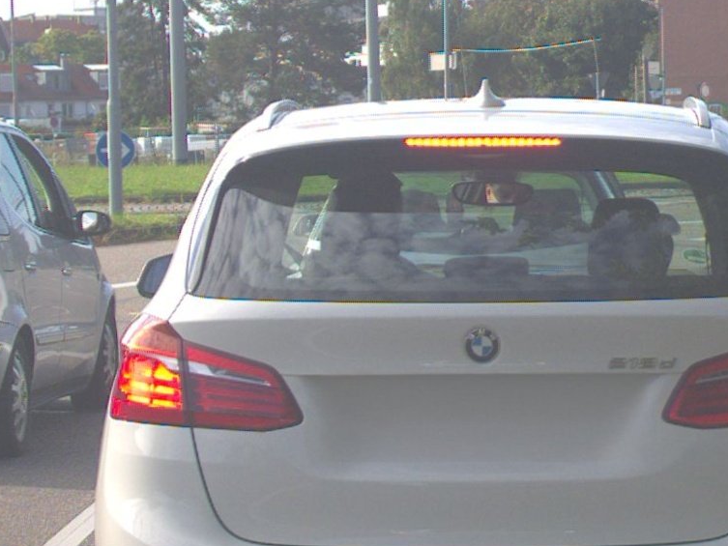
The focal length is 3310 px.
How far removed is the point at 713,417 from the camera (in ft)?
23.1

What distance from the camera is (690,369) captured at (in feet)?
23.0

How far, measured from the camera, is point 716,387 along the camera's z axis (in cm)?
698

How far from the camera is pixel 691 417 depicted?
6.98 m

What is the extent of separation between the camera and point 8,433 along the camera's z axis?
582 inches
